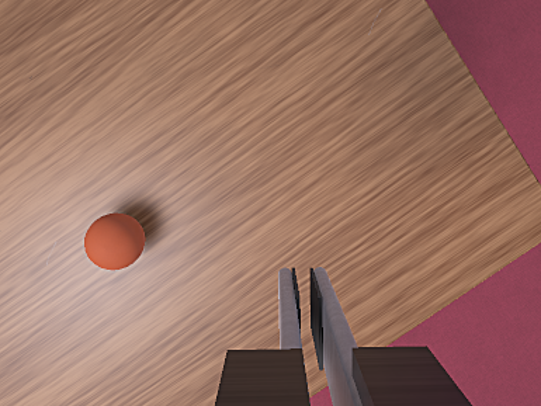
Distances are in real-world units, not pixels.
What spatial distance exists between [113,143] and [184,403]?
0.697 ft

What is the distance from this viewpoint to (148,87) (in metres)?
0.28

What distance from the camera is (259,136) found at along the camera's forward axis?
0.932ft

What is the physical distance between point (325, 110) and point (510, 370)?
4.122 feet

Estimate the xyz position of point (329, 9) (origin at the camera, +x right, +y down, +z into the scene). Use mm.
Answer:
(43, -140, 269)

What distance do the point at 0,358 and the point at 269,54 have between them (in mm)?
313

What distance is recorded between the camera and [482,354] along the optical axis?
116.6 centimetres

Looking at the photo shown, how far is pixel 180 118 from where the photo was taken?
28.1 centimetres

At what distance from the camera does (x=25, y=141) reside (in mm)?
282

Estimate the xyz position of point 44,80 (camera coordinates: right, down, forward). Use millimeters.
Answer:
(-164, -89, 275)

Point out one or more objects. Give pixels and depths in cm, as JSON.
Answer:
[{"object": "ball", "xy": [114, 240], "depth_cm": 25.6}]

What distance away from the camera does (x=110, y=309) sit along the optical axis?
304 mm

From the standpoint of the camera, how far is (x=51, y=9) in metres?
0.27

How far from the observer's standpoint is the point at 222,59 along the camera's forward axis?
274mm
